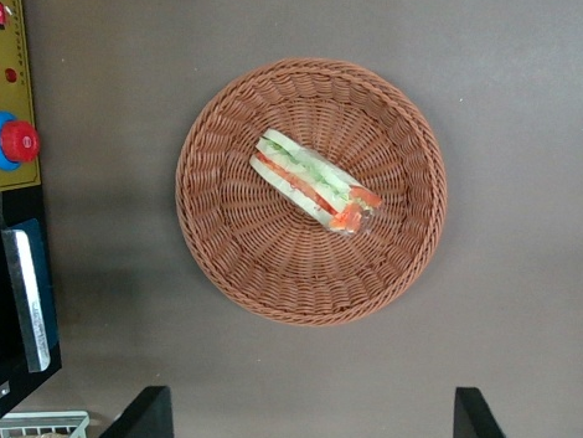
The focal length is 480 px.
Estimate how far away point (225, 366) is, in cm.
63.3
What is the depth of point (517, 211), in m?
0.588
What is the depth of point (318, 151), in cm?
51.0
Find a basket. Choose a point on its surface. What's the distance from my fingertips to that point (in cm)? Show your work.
Where the fingertips would meet: at (317, 395), depth ~ 16.3 cm
Basket: at (290, 271), depth ~ 58.6 cm
Forward = object depth - fingertip depth = 58.6 - 16.3 = 42.3 cm
Right of the fingertips ~ -6.4 cm
Down from the fingertips ~ -1.6 cm
Distance = sqrt(forward**2 + right**2 + down**2) = sqrt(42.3**2 + (-6.4)**2 + (-1.6)**2) = 42.8 cm
